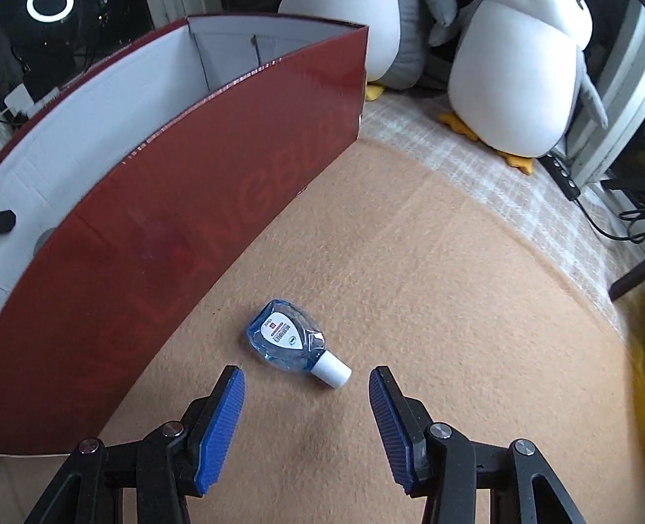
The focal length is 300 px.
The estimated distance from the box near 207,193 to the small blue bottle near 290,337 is 0.079 m.
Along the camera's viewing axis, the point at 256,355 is 0.151 m out.
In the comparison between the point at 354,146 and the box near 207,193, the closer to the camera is the box near 207,193.
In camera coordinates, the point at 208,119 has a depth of 0.100 m.
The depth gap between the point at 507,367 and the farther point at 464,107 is 0.077 m.
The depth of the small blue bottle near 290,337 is 0.140 m.
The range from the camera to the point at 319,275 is 0.175 m.
